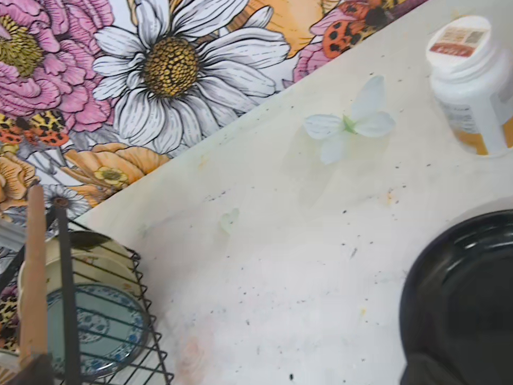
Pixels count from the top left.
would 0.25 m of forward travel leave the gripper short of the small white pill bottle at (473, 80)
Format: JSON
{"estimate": false}
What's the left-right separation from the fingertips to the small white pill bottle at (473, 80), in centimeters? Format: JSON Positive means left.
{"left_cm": -16.7}
